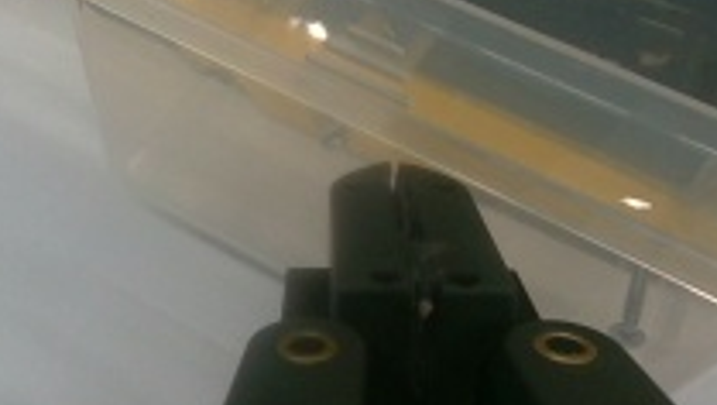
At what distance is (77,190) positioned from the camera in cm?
18.5

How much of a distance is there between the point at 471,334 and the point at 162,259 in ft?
0.376

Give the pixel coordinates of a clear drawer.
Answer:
(485, 108)

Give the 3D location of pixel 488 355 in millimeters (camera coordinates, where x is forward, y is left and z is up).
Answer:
(80, -14, -16)

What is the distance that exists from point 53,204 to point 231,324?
0.056 meters

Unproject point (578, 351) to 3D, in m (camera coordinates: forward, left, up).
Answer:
(0.076, -0.022, -0.015)

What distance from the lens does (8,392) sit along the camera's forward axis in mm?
155

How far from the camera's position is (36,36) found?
213 mm

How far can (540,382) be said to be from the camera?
69mm

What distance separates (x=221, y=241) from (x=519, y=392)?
123 mm

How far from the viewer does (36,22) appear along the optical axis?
0.216m

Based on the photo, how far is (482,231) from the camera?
91mm

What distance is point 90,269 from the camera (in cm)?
17.4

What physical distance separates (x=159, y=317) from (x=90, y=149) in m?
0.053

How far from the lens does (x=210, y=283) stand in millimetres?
176

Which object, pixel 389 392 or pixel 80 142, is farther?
pixel 80 142
